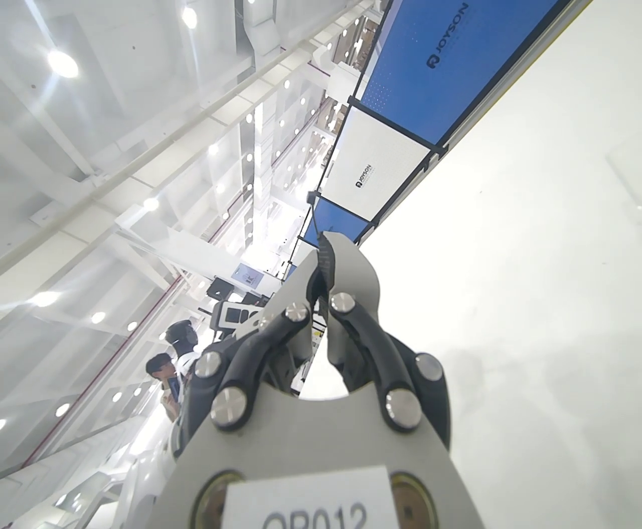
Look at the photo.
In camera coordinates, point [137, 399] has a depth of 7.94 m.
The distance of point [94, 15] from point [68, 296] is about 6.15 m.
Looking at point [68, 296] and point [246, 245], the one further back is point [246, 245].
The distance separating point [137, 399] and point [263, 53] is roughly 13.03 m.
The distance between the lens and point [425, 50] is 1.81 m.
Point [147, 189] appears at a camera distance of 5.95 m.
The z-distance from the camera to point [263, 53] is 7.82 m.
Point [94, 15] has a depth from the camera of 4.31 m.
